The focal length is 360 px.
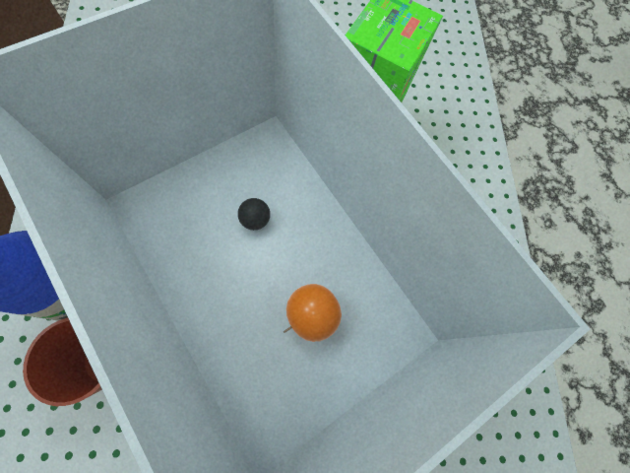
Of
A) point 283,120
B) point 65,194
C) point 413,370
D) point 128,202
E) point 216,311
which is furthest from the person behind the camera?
point 283,120

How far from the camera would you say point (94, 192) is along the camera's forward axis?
41.6 centimetres

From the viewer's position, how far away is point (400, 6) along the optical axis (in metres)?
0.340

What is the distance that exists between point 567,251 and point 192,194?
125.9 centimetres

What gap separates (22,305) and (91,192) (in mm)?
155

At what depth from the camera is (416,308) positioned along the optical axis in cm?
43.8

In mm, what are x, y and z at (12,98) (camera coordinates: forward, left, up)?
(281, 238, 109)

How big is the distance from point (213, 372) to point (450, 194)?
0.311 meters

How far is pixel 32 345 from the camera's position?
322mm

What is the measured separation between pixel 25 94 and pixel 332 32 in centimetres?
25.0

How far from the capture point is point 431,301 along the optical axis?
391 mm

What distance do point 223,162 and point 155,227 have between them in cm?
12.3

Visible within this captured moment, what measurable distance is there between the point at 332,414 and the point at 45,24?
1.014 metres

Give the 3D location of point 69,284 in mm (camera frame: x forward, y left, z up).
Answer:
(215, 148, -29)

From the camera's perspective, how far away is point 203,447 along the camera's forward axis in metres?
0.270

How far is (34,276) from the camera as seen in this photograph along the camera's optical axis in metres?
0.280

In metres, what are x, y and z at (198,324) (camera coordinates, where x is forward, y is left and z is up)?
(0.413, 0.135, -0.102)

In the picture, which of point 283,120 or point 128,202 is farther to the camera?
point 283,120

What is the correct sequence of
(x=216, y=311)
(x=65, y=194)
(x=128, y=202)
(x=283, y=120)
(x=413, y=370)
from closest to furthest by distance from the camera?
(x=65, y=194)
(x=413, y=370)
(x=216, y=311)
(x=128, y=202)
(x=283, y=120)

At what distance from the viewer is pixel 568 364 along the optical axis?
42.74 inches

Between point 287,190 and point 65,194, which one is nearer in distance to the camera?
point 65,194

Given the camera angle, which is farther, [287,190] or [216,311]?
[287,190]

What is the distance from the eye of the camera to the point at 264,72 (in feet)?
1.385
